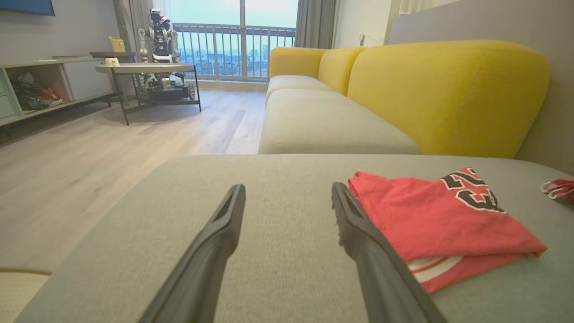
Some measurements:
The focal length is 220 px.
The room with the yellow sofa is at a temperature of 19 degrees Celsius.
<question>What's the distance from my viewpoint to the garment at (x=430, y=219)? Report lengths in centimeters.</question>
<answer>approx. 27.6 centimeters</answer>
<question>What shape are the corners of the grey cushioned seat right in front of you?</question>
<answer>The corners are rounded.</answer>
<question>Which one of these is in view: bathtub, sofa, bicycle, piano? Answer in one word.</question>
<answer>Sofa</answer>
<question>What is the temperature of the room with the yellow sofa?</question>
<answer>The room is at 19 degrees Celsius.</answer>
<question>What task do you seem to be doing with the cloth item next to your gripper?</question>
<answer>Folding or picking up clothing</answer>
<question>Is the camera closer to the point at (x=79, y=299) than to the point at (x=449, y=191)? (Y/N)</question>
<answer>Y</answer>
